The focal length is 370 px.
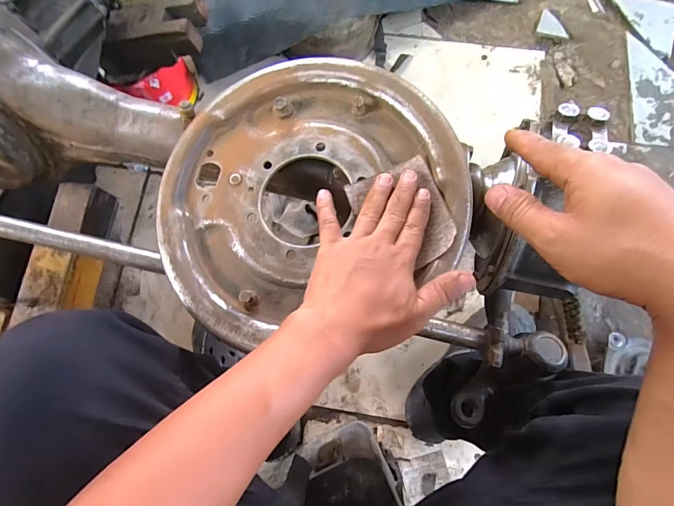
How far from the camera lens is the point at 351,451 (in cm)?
47.2

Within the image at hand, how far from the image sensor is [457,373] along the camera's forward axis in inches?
21.19

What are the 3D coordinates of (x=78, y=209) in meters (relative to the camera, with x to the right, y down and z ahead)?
(-0.404, -0.068, 0.577)

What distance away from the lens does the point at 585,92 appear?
762mm

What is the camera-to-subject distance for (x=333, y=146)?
0.37 meters

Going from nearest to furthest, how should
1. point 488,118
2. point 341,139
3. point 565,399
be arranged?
1. point 565,399
2. point 341,139
3. point 488,118

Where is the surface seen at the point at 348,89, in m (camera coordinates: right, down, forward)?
(0.012, -0.166, 0.374)

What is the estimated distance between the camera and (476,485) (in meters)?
0.30

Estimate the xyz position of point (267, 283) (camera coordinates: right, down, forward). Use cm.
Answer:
(-6.6, 2.9, 35.2)

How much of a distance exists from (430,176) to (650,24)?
0.81 m

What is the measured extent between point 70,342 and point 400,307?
245 millimetres

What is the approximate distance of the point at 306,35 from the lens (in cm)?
70.4

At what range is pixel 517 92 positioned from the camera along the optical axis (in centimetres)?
76.5

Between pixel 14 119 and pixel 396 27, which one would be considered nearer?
pixel 14 119

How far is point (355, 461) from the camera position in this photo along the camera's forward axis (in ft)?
1.47

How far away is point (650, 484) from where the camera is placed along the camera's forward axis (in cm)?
18.4

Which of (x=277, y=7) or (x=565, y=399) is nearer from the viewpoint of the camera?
(x=565, y=399)

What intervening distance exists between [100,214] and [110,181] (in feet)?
0.57

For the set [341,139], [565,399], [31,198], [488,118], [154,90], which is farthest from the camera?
[488,118]

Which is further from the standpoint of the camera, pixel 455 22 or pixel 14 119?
pixel 455 22

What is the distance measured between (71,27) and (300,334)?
1.816ft

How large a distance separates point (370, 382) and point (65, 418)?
494mm

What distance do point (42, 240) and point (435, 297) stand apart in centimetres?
38.6
